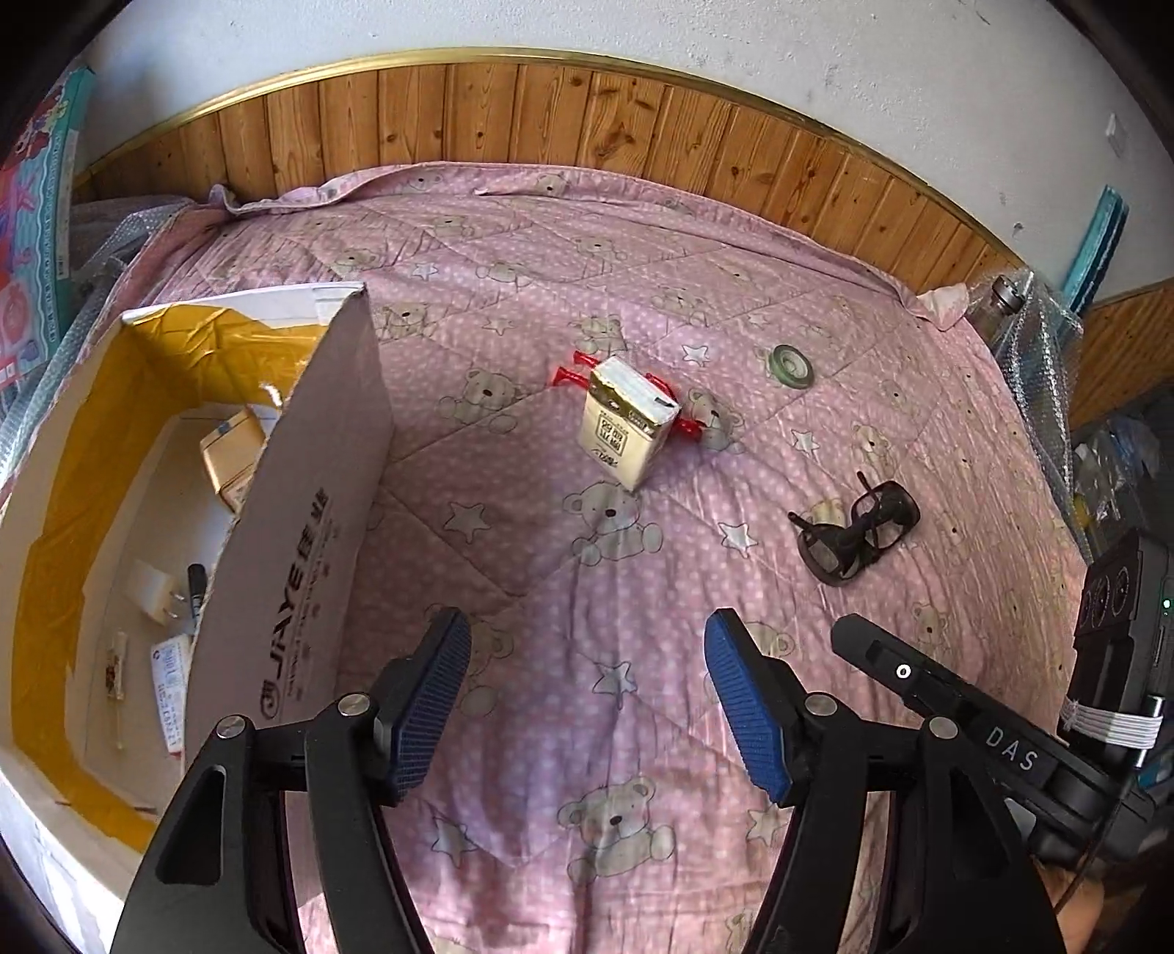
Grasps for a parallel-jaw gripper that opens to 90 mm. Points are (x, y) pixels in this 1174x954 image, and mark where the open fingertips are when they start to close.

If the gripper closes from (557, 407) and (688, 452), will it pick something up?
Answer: Yes

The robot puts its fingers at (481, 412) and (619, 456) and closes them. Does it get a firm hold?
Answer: No

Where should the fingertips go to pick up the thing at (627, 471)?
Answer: [[574, 382], [679, 468]]

